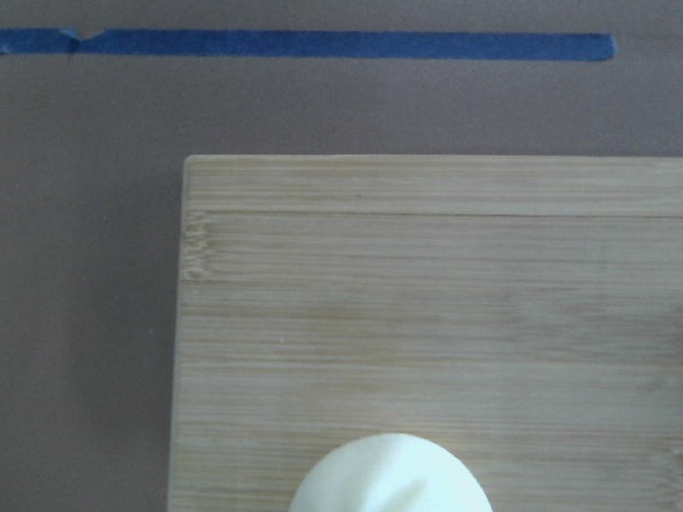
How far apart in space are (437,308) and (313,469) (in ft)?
0.20

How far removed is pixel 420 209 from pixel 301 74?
69mm

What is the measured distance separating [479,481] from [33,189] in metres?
0.18

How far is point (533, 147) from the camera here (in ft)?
0.60

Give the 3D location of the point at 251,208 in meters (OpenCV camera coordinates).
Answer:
(-0.029, -0.016, 0.167)

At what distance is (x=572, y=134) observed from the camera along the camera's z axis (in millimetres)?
183

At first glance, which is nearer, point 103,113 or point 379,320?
point 379,320

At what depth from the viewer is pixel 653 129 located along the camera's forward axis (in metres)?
0.18

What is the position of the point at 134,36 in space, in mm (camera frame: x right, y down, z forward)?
(-77, -82, 192)

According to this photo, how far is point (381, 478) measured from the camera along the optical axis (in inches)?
5.41

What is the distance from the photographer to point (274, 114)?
0.615ft

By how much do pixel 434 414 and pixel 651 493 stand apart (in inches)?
2.74

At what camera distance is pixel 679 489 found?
6.08 inches

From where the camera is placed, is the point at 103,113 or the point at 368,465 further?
the point at 103,113

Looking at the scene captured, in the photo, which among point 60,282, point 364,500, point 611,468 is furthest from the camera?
point 60,282

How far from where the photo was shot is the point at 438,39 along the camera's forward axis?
188mm

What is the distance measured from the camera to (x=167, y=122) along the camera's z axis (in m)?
0.19

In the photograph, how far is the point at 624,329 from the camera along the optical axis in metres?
0.16

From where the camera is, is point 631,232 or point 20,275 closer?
point 631,232

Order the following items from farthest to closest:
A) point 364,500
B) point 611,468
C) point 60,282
1. point 60,282
2. point 611,468
3. point 364,500

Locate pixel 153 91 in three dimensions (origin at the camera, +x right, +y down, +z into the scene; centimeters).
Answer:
(-6.9, -6.1, 19.0)

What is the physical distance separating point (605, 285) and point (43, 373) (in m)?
0.19

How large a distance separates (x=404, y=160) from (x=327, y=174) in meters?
0.03
